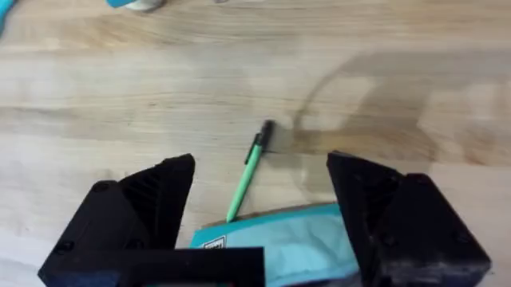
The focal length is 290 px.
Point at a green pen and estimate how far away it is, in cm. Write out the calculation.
Position in the image: (261, 139)
Edges: (227, 221), (270, 120)
Size in pixels = √((270 − 227)² + (221 − 120)²) = 110 px
Physical size ≈ 14.3 cm
Distance from the camera = focal length × physical size / size in pixels = 290 × 14.3 / 110 = 37.7 cm
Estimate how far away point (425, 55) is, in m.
0.308
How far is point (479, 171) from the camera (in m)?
0.302
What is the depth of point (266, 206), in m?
0.373
